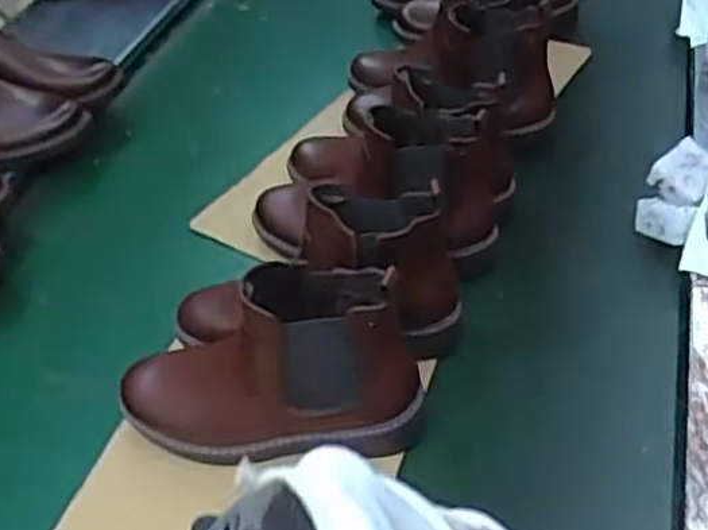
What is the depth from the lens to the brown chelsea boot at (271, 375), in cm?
64.9
